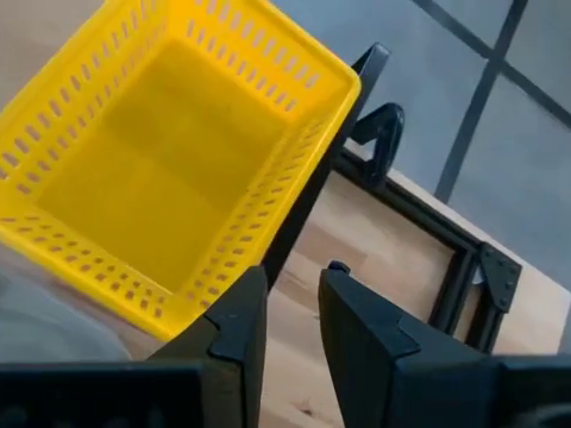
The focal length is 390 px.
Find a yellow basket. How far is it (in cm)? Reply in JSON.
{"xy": [133, 172], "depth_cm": 20.9}
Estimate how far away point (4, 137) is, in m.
0.149
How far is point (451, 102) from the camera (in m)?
1.567
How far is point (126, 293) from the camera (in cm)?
16.5
